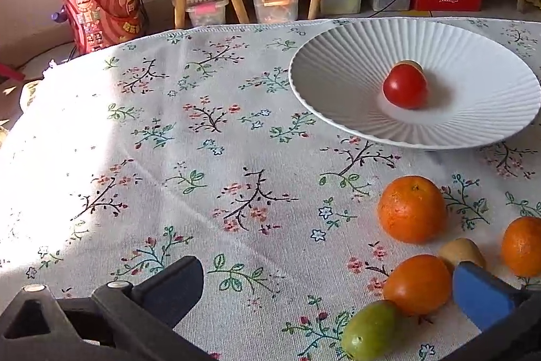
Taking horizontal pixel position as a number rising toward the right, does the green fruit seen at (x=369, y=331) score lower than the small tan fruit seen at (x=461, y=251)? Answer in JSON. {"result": "yes"}
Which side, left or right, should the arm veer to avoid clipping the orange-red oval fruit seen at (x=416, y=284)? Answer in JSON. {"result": "left"}
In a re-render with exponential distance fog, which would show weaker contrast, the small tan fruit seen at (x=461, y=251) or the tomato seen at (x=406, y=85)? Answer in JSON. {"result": "the tomato"}
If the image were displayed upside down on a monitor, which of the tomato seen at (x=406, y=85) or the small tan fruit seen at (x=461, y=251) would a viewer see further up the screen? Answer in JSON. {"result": "the small tan fruit"}
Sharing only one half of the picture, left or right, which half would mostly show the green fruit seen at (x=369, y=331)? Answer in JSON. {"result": "right"}
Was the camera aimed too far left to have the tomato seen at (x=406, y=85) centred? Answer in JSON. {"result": "yes"}
